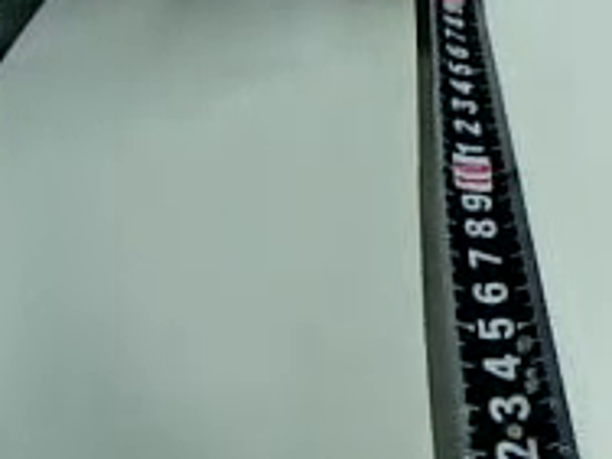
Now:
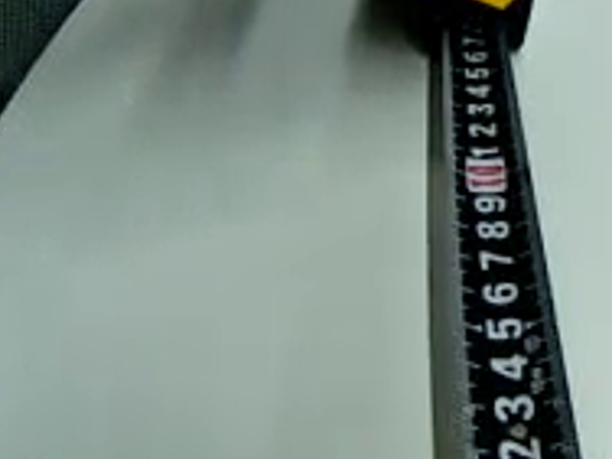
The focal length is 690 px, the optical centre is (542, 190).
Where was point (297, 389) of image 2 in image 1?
[299, 207]
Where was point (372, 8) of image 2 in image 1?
out of view
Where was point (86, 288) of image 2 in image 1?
[115, 148]
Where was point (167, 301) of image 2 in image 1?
[188, 152]
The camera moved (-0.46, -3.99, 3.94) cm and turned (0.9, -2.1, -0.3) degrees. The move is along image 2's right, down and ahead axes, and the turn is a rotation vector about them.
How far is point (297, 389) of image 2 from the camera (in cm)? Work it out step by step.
Same point in image 1: (299, 207)
Lens distortion: too large to triangulate
Estimated depth ~ 15.3 cm
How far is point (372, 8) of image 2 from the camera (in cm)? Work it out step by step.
Same point in image 1: out of view, so can't triangulate
Estimated depth ~ 27.6 cm
